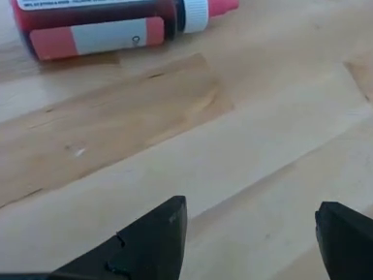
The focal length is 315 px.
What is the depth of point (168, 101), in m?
0.180
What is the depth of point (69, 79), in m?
0.170
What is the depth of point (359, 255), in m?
0.079
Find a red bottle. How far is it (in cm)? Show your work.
Pixel: (97, 18)
Opposite edges: (15, 20), (208, 20)
Apparent size = 208 - 15 = 193 px
True size: about 9.6 cm
Distance from the camera = focal length * true size / apparent size = 315 * 9.6 / 193 = 15.7 cm
